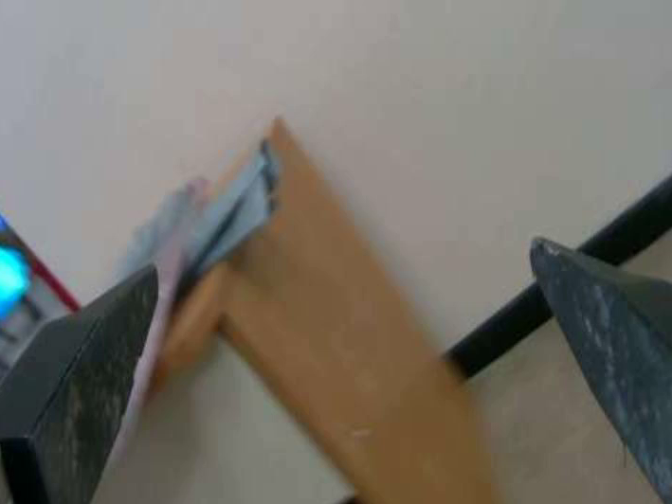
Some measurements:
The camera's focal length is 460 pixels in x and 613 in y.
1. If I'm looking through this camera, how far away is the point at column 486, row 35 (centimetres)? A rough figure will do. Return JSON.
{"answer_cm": 61}
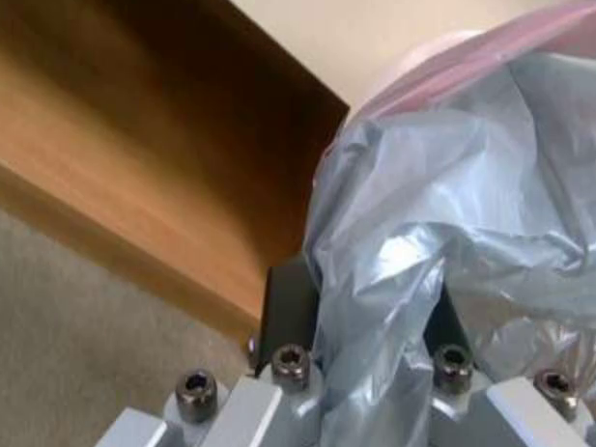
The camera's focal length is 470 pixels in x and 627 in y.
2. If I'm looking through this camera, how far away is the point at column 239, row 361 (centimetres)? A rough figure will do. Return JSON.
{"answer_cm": 52}
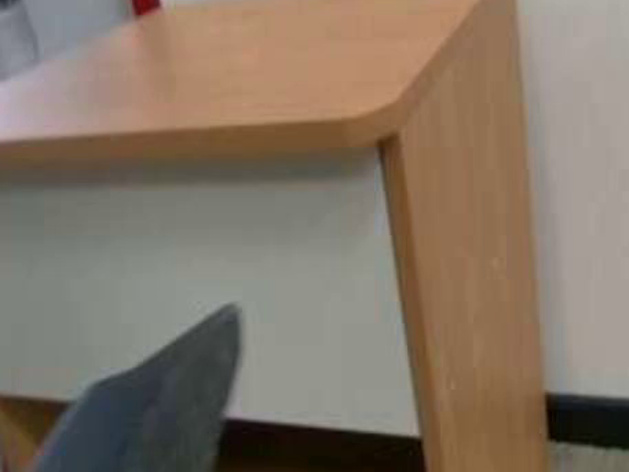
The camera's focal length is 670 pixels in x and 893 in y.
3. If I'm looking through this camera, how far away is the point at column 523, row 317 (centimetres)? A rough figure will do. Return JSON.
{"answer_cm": 64}
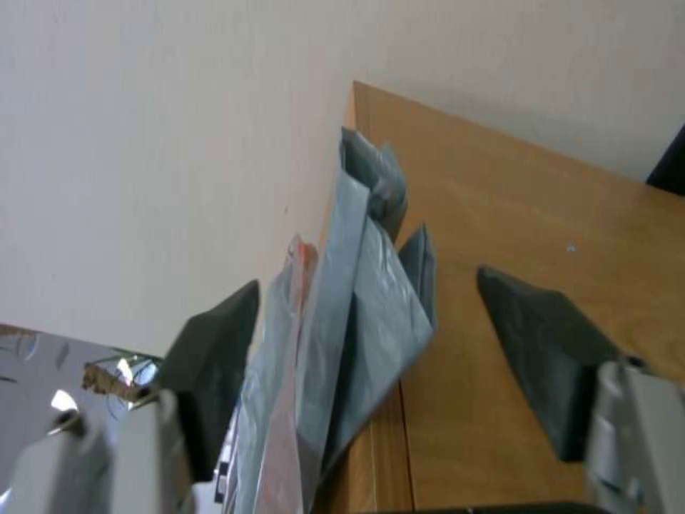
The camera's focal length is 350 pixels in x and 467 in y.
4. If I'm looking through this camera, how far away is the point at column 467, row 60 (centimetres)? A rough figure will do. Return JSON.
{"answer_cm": 40}
